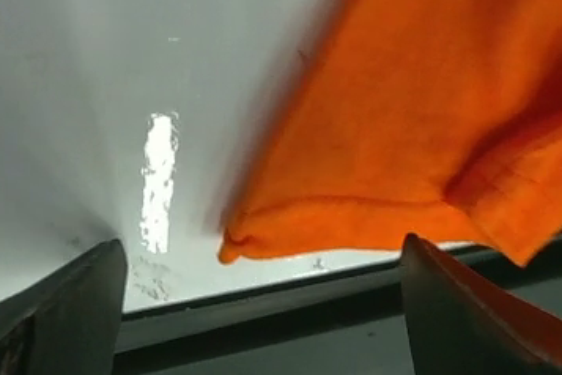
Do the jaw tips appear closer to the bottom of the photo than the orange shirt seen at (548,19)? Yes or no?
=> Yes.
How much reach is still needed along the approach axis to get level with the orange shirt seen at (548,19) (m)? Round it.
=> 0.03
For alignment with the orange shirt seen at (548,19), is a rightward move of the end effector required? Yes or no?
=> Yes.
